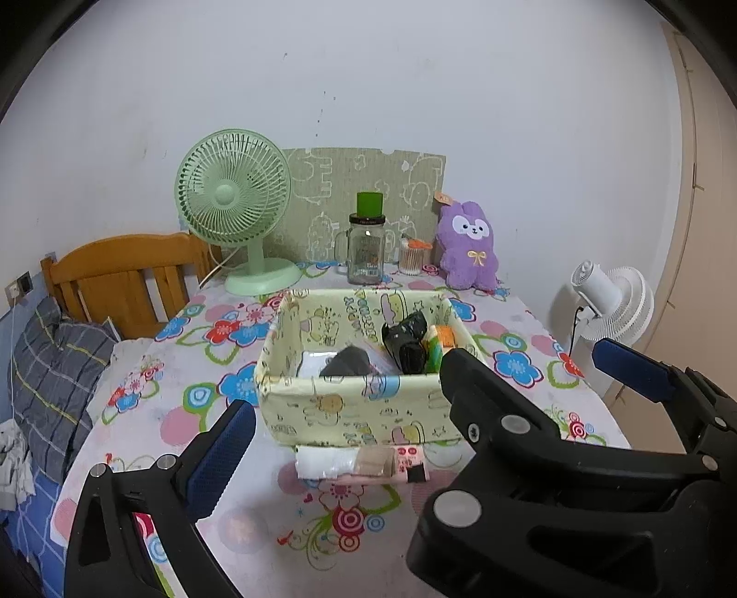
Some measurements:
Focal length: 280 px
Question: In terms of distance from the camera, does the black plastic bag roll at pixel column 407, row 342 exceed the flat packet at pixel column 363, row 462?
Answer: yes

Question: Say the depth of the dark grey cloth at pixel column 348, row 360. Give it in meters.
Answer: 0.255 meters

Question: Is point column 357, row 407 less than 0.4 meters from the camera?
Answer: yes

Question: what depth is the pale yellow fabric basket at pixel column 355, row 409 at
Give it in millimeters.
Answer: 220 millimeters

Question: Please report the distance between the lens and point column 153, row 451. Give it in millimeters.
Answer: 219 millimeters

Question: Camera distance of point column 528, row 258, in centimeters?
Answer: 71.6 centimeters

